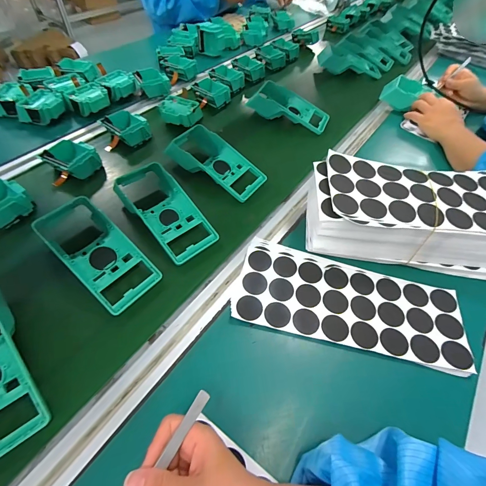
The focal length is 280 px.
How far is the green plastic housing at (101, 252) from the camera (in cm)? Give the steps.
Edges: (56, 208), (140, 297)
True size ~ 16.8 cm
Size in pixels = sqrt((140 - 56)**2 + (297 - 208)**2) = 122 px
Distance from the camera = focal length * true size / size in pixels = 280 * 16.8 / 122 = 38.6 cm
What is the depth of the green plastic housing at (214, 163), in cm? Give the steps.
Edges: (179, 135), (252, 194)
True size ~ 17.5 cm
Size in pixels = sqrt((252 - 179)**2 + (194 - 135)**2) = 94 px
Distance from the camera = focal length * true size / size in pixels = 280 * 17.5 / 94 = 52.1 cm
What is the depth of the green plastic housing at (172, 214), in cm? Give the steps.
Edges: (130, 172), (198, 254)
True size ~ 16.7 cm
Size in pixels = sqrt((198 - 130)**2 + (254 - 172)**2) = 107 px
Distance from the camera = focal length * true size / size in pixels = 280 * 16.7 / 107 = 43.7 cm
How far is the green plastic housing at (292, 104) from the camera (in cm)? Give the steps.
Edges: (254, 93), (325, 128)
True size ~ 18.3 cm
Size in pixels = sqrt((325 - 254)**2 + (128 - 93)**2) = 79 px
Distance from the camera = focal length * true size / size in pixels = 280 * 18.3 / 79 = 64.9 cm
